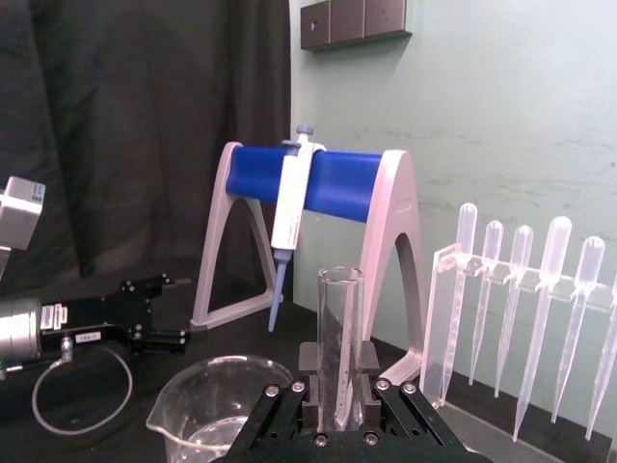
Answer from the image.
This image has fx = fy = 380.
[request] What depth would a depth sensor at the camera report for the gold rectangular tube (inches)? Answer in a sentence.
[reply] The camera can't see the gold rectangular tube from here.
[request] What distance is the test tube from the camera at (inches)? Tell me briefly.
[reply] Roughly 5.4 in.
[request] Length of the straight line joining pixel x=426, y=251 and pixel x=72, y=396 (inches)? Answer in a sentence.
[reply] My estimate is 25.7 in.
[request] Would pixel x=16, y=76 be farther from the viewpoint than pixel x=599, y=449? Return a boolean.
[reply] true
